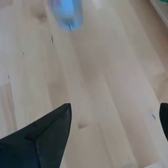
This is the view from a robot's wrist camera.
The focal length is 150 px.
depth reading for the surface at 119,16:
407 mm
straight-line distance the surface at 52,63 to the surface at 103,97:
164 mm
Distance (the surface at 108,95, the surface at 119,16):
225 mm
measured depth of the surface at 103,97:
352 mm
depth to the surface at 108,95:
351 mm
